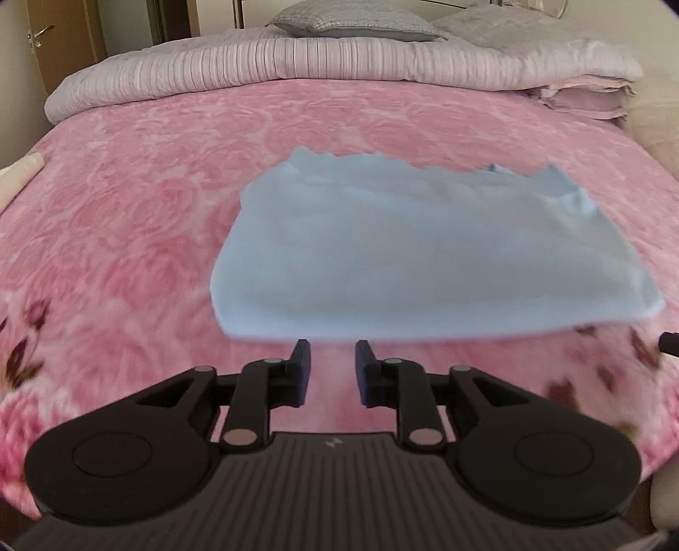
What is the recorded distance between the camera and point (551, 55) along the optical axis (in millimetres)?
538

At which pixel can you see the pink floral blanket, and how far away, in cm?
[127, 212], 33.7 cm

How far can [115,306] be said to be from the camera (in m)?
0.239

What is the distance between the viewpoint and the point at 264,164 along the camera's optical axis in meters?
0.402

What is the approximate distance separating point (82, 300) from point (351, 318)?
0.258 metres

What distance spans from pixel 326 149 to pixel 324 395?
0.342 metres

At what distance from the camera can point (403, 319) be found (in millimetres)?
211

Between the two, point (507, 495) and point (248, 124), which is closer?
point (507, 495)

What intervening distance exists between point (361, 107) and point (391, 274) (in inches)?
17.21

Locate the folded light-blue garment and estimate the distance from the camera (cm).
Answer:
(425, 254), 24.3 cm

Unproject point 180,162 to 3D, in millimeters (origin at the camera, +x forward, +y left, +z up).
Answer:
(416, 223, 162)

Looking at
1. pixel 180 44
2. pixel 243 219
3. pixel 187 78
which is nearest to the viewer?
pixel 243 219

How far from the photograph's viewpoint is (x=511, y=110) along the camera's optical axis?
1.939 ft

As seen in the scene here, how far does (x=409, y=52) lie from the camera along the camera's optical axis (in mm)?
600

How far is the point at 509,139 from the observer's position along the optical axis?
0.487 m

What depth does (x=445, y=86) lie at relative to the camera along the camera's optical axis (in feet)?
2.132

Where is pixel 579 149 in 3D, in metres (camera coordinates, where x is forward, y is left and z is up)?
(0.499, -0.547, 0.268)

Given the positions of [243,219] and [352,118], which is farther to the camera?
[352,118]

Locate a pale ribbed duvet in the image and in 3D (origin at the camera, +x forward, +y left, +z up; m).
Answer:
[255, 64], at (0.599, 0.171, 0.471)
